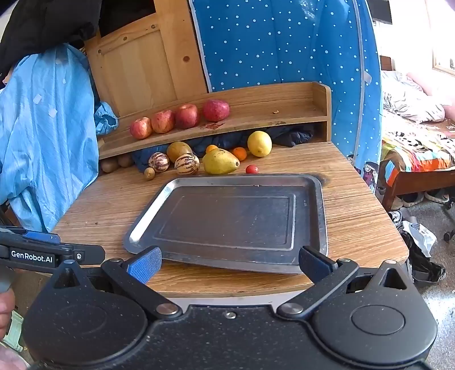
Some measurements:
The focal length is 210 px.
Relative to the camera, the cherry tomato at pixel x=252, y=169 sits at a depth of 41 centimetres.
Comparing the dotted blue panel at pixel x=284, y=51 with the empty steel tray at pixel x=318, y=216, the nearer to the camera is the empty steel tray.
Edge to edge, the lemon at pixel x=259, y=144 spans 5 centimetres.
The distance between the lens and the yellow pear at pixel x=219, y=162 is 41 centimetres.
